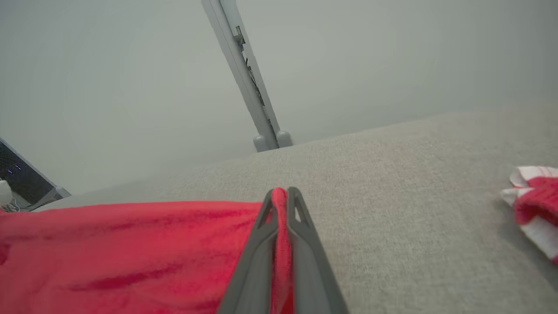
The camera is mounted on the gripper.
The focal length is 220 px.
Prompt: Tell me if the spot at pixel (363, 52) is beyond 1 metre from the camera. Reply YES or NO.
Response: NO

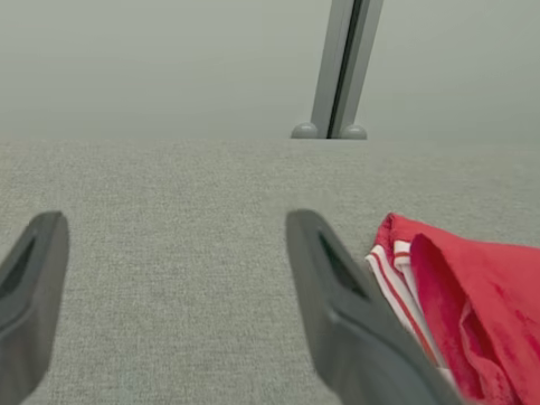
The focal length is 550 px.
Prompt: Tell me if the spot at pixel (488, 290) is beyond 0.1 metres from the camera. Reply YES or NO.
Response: YES

